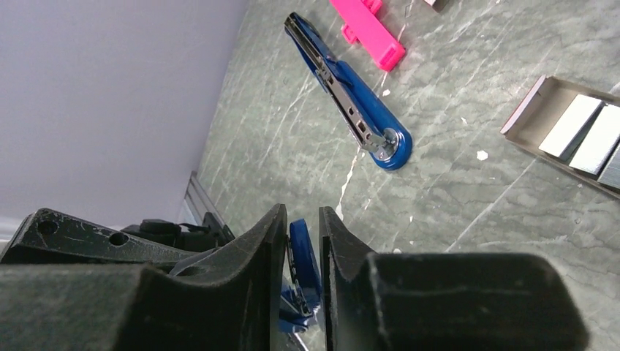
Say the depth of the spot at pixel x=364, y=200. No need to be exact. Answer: 11 inches
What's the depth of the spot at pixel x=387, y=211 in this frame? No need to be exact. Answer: 10 inches
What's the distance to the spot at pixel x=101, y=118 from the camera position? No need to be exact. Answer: 25 inches
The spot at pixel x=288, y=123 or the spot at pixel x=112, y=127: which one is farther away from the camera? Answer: the spot at pixel x=112, y=127
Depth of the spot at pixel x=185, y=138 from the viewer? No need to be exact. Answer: 28 inches
